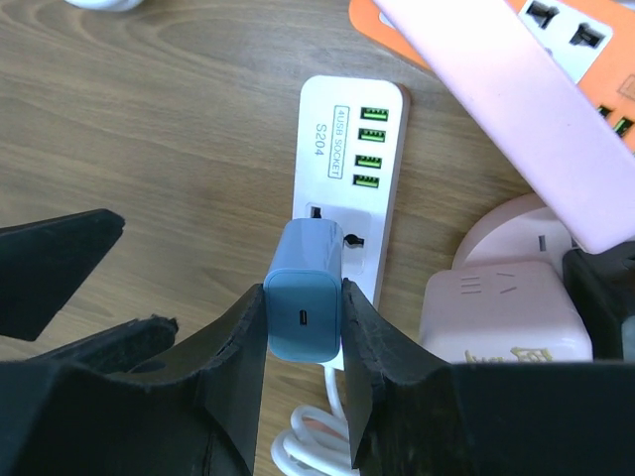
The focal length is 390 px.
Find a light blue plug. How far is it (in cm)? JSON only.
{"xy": [303, 282], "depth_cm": 13.0}
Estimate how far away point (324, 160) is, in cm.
19.2
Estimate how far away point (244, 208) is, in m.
0.248
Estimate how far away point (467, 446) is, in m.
0.030
